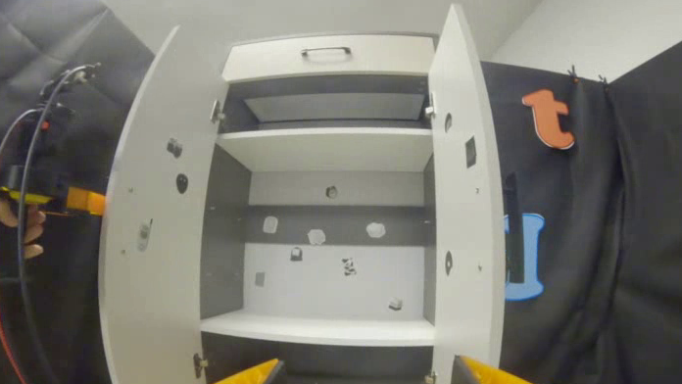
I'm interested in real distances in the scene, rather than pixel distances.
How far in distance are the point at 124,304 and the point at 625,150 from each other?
58.56 inches

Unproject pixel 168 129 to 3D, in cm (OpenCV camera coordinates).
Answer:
(-28.0, -12.3, 45.0)

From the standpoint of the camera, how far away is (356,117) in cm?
86.9

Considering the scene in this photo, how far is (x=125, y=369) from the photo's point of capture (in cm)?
28.0

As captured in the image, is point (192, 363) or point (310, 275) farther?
point (310, 275)

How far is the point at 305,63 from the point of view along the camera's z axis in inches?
25.63

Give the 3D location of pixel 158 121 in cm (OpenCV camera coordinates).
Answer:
(-28.3, -13.2, 42.0)

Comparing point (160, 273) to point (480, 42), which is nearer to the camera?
point (160, 273)

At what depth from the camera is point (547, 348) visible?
758 millimetres

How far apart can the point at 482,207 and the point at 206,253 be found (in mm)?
543

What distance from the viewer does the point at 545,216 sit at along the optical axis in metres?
0.870

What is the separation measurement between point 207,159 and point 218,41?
0.979 ft

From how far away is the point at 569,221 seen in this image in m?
0.863

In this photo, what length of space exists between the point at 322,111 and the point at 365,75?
21.6 centimetres

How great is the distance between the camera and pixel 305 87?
708mm

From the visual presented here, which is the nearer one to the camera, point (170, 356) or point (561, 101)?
point (170, 356)

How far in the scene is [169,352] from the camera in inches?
15.43

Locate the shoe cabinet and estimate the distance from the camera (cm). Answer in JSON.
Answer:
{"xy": [326, 265], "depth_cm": 82.8}
